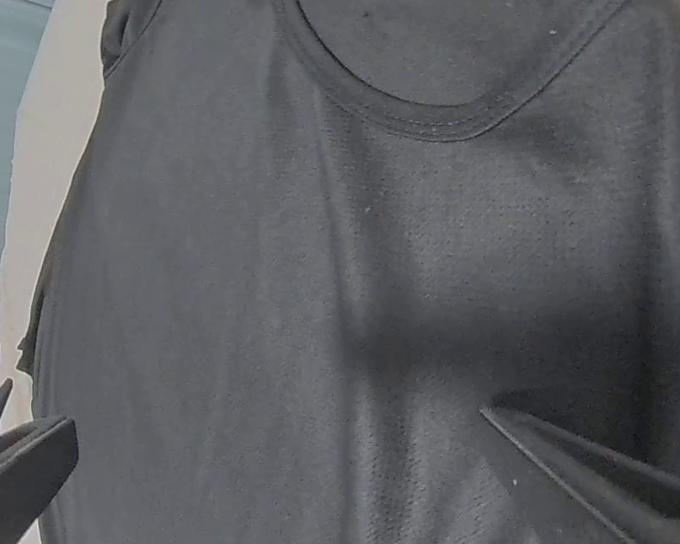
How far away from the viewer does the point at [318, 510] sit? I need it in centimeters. Approx. 14.6 centimeters
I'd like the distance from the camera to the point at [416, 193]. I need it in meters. Approx. 0.131 meters
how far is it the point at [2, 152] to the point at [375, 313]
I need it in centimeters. Approx. 210.4 centimeters
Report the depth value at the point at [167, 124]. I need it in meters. Approx. 0.243 meters
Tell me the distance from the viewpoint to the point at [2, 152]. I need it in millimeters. Approx. 1522 millimeters
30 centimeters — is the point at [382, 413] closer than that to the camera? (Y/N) Y
